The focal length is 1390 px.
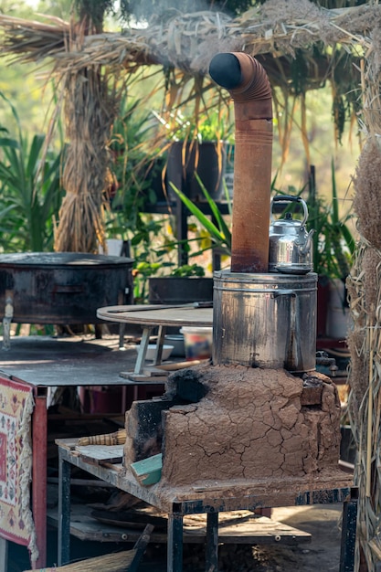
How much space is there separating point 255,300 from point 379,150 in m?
1.02

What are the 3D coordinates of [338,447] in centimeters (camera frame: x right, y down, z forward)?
(61, 67, 576)

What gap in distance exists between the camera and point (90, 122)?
9.92 metres

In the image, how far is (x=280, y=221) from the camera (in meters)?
6.05

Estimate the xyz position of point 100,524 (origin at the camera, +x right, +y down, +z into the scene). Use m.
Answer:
(-0.47, 1.26, 7.34)

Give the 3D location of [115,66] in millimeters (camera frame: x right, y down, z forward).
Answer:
(-520, -1526, 9632)

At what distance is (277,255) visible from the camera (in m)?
5.96

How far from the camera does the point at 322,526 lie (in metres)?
8.61

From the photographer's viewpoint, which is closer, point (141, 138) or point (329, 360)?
point (329, 360)

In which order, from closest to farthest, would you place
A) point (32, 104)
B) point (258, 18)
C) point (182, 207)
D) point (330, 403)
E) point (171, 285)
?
point (330, 403) → point (258, 18) → point (171, 285) → point (182, 207) → point (32, 104)

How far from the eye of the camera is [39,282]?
866cm

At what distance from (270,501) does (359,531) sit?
3.87 ft

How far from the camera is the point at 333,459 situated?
5.76 m

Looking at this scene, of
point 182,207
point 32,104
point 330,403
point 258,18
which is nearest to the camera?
point 330,403

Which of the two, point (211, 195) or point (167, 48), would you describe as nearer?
point (167, 48)

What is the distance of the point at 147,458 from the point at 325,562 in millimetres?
2159

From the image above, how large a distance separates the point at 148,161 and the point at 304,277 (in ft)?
18.5

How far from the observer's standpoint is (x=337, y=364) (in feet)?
31.1

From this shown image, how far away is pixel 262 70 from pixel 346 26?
1.10 metres

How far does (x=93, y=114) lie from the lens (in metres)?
9.91

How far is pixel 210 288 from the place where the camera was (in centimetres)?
951

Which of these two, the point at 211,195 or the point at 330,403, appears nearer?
the point at 330,403

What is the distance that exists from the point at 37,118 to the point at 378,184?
3393cm
